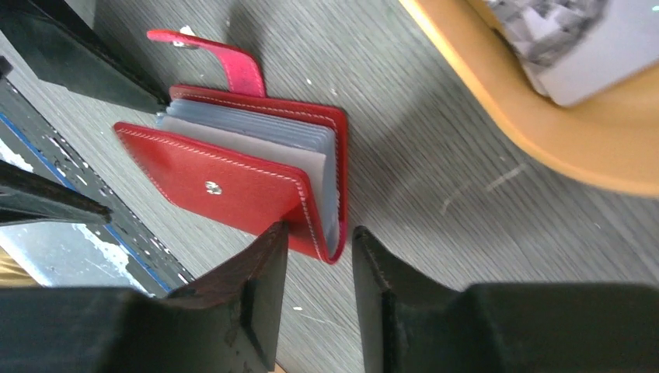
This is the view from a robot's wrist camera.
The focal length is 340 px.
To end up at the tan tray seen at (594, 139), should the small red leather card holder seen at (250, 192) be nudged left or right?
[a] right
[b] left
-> a
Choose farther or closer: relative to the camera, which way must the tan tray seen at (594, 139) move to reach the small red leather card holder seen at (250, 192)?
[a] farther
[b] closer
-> a
